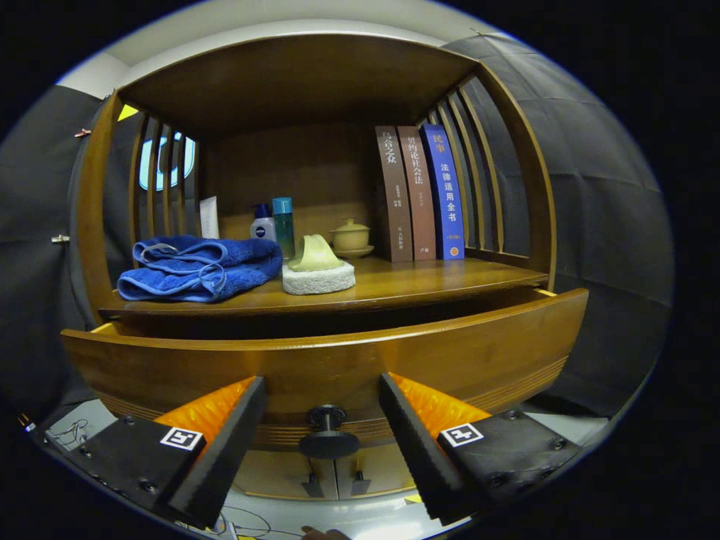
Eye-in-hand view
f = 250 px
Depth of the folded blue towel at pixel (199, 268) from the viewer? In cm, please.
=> 21.9
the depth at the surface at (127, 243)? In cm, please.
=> 67.6
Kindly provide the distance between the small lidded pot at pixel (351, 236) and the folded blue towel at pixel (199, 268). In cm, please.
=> 27.6
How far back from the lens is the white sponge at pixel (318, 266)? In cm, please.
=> 23.1
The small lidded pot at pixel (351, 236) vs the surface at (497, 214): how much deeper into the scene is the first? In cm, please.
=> 12.6
